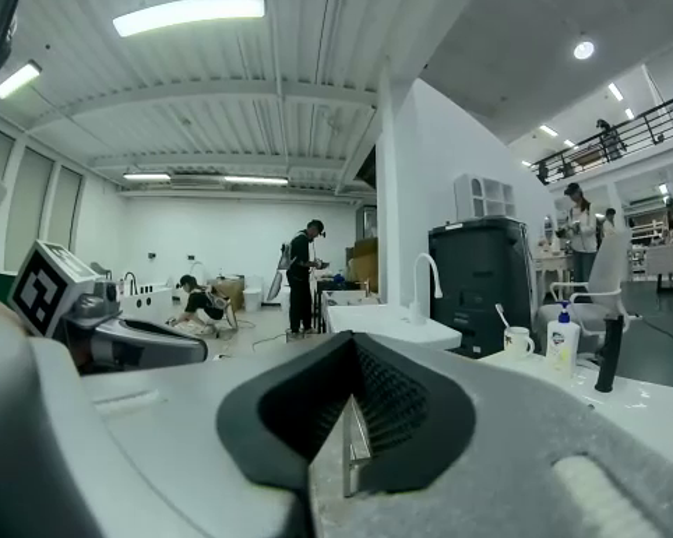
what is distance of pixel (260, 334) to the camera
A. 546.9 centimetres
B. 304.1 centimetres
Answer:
B
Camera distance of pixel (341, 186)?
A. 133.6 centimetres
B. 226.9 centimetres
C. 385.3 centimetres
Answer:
C
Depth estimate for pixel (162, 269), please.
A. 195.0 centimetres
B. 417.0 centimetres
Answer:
B
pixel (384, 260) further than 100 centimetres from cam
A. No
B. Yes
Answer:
B
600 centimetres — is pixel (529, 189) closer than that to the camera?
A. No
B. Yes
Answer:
B
